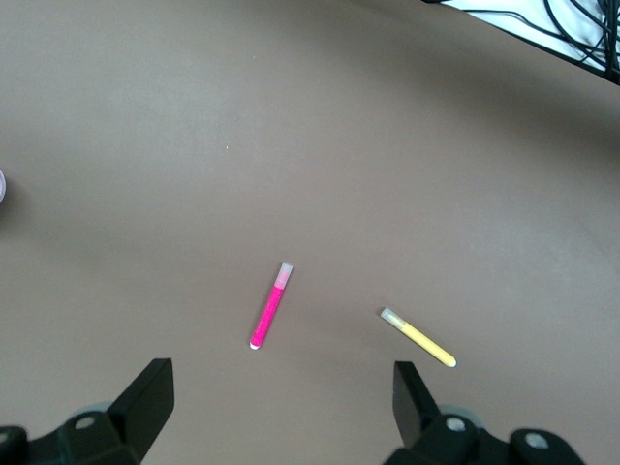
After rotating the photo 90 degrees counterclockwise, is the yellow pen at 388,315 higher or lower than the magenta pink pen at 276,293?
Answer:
higher
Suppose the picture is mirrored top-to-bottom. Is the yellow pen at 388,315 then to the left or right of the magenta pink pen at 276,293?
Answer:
right
